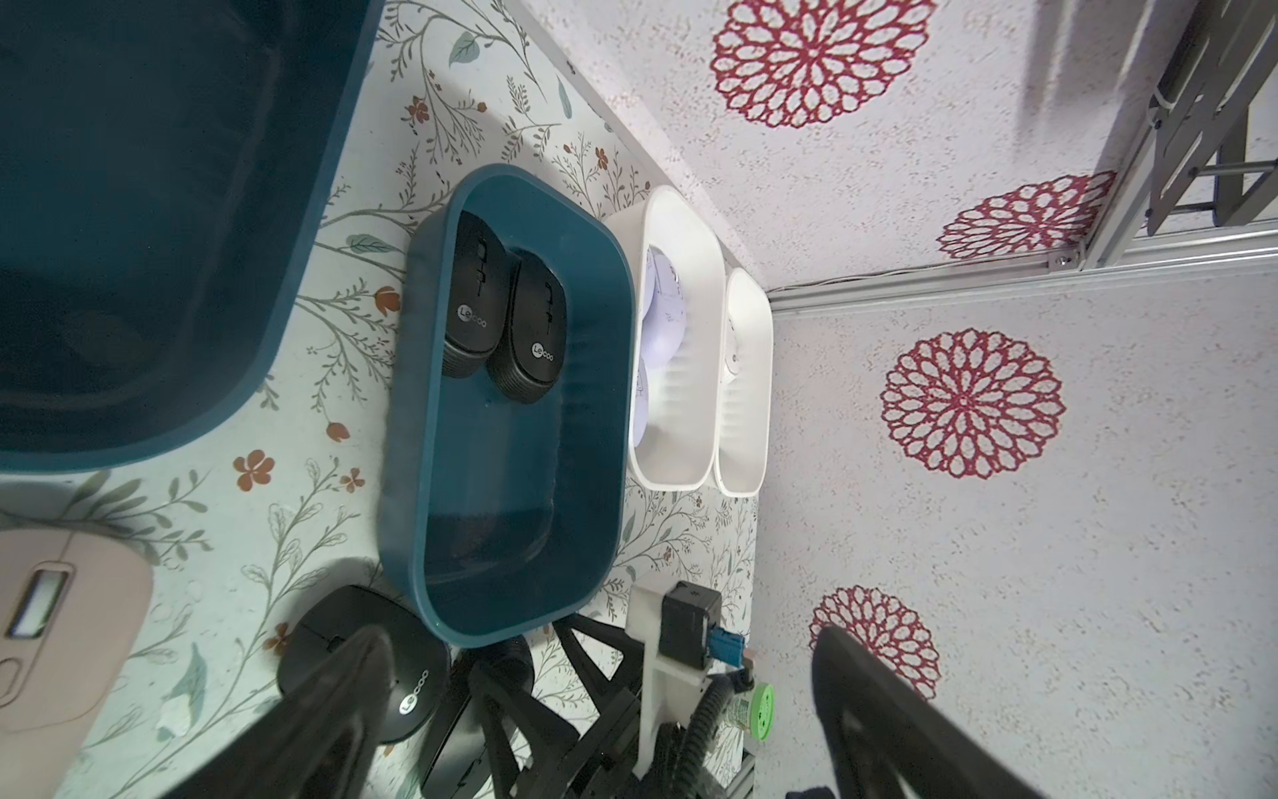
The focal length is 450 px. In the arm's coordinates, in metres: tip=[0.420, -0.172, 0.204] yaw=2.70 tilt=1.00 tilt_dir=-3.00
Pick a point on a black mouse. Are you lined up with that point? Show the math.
Black mouse: at (353, 608)
Spot straight below the gripper: (608, 648)
Error right in the picture ≈ 0.025 m (measured in the arm's xy plane; from this camera angle, the point appears left of the landing spot)
Error up in the picture ≈ -0.048 m (measured in the arm's xy plane; from this camera angle, the point appears above the landing spot)
Picture right, in the arm's axes = (cos(yaw), sin(yaw)) = (cos(2.70), sin(2.70)) = (-0.904, 0.427)
Picture up, in the arm's axes = (-sin(yaw), cos(yaw)) = (-0.427, -0.904)
Move = error right · picture right + error up · picture up = 0.025 · (-0.904, 0.427) + (-0.048) · (-0.427, -0.904) = (-0.002, 0.054) m
New position = tip + move = (0.420, -0.172) + (-0.002, 0.054) = (0.418, -0.118) m
Length of the move = √((-0.002)² + 0.054²) = 0.054 m
Lined up (within 0.02 m)? 0.054 ≥ 0.02, so no
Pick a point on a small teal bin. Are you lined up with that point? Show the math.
Small teal bin: at (503, 481)
Spot straight below the gripper: (608, 648)
Error right in the picture ≈ 0.129 m (measured in the arm's xy plane; from this camera angle, the point appears left of the landing spot)
Error up in the picture ≈ -0.002 m
Picture right, in the arm's axes = (cos(yaw), sin(yaw)) = (cos(2.70), sin(2.70)) = (-0.904, 0.427)
Picture up, in the arm's axes = (-sin(yaw), cos(yaw)) = (-0.427, -0.904)
Move = error right · picture right + error up · picture up = 0.129 · (-0.904, 0.427) + (-0.002) · (-0.427, -0.904) = (-0.116, 0.057) m
New position = tip + move = (0.420, -0.172) + (-0.116, 0.057) = (0.304, -0.115) m
Length of the move = √((-0.116)² + 0.057²) = 0.129 m
Lined up (within 0.02 m)? 0.129 ≥ 0.02, so no
